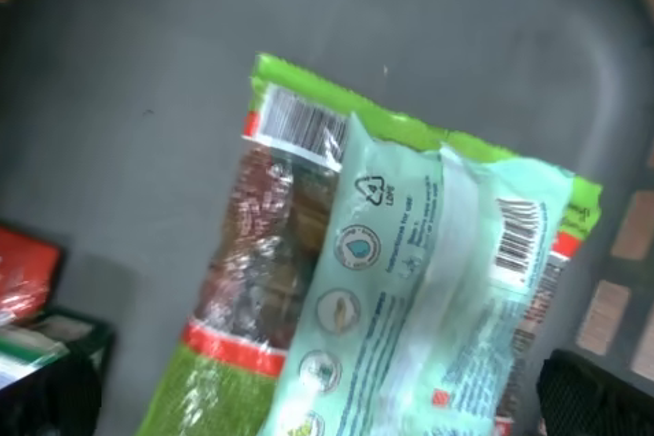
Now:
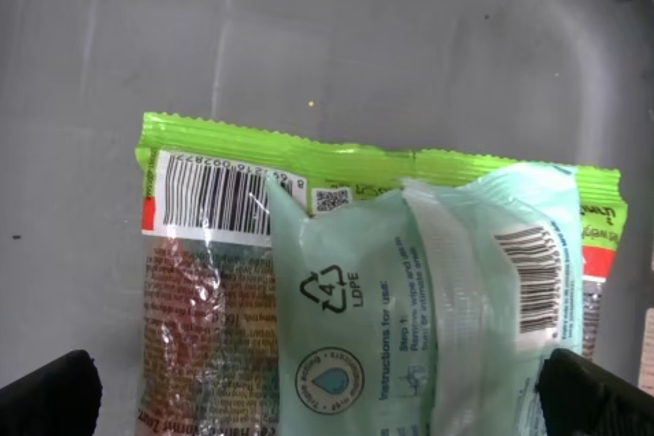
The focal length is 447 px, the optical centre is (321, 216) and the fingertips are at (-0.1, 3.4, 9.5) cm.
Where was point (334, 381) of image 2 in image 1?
[360, 248]
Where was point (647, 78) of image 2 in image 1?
[648, 110]
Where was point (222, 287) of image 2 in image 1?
[292, 187]
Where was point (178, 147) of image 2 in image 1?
[282, 84]
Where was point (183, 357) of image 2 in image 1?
[252, 229]
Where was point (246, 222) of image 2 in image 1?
[320, 147]
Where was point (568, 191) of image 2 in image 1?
[562, 187]
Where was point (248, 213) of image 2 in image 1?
[323, 141]
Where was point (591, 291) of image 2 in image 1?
[555, 264]
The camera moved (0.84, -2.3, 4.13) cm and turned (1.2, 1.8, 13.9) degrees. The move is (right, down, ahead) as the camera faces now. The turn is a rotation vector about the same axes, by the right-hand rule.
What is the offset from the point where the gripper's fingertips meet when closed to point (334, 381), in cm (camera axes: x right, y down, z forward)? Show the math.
In image 1: (360, 248)
Lens distortion: small
Corrected for the turn = (360, 248) rotated by (-1.2, -1.8, -13.9) degrees = (354, 249)
Shift in y = 249 − 381 = -132 px
Pixels from centre = 249 − 216 = 33 px
Depth = (focal length × move down − pixels from centre × move ahead) ÷ shift = (447 × (-2.3) − 33 × 4.13) ÷ (-132) = (-1028.1 − 136.29) ÷ (-132) = -1164.39 ÷ (-132) = 8.8 cm
Right of the camera = (x − centre x) × depth ÷ focal length = (334 − 321) × 8.8 ÷ 447 = 0.3 cm
Down from the camera = (y − centre y) × depth ÷ focal length = (381 − 216) × 8.8 ÷ 447 = 3.2 cm
From the fingertips = (right, down, depth) − fingertips = (0.3, 3.2, 8.8) − (-0.1, 3.4, 9.5) = (0.4, -0.2, -0.7) cm
Between the fingers? yes
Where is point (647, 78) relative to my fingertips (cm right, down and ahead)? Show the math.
In image 1: (648, 110)
Lens distortion: small
Corrected for the turn = (648, 110) rotated by (-1.2, -1.8, -13.9) degrees = (592, 50)
Shift in x = 592 − 647 = -55 px
Pixels from centre = 592 − 321 = 271 px
Depth = (focal length × move right − pixels from centre × move ahead) ÷ shift = (447 × 0.84 − 271 × 4.13) ÷ (-55) = (375.48 − 1119.23) ÷ (-55) = -743.75 ÷ (-55) = 13.5 cm
Right of the camera ≈ 10.0 cm
Down from the camera ≈ -4.2 cm
From the fingertips = (right, down, depth) − fingertips = (10.0, -4.2, 13.5) − (-0.1, 3.4, 9.5) = (10.1, -7.6, 4.0) cm
Between the fingers? no
